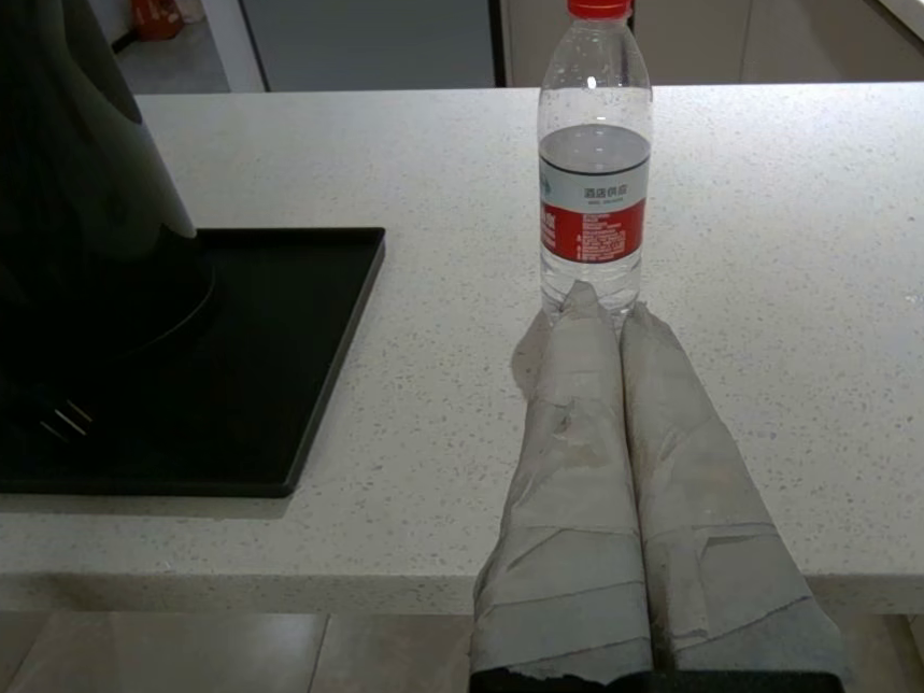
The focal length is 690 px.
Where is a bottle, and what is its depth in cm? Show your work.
Pixel: (594, 94)
Edge pixels: (540, 155), (649, 155)
Apparent size = 649 - 540 = 109 px
Actual size: about 5.8 cm
Distance from the camera = focal length * actual size / apparent size = 690 * 5.8 / 109 = 36.7 cm
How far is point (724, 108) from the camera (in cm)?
68.9
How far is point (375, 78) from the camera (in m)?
1.745
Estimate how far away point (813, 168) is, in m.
0.593
